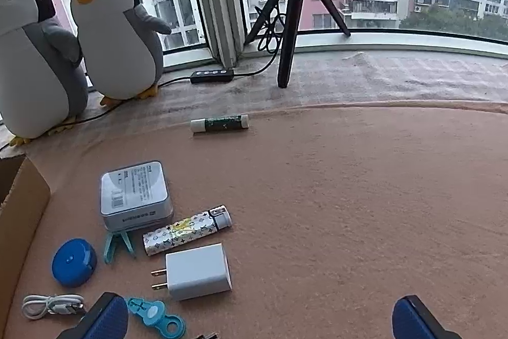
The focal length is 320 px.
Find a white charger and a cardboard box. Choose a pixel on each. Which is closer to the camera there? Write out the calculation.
White charger: at (199, 271), depth: about 23.4 cm
Cardboard box: at (2, 188), depth: about 33.3 cm
Depths: 23.4 < 33.3
Closer to the camera: white charger
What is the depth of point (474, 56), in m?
0.485
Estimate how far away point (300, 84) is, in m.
0.434
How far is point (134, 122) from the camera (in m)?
0.421
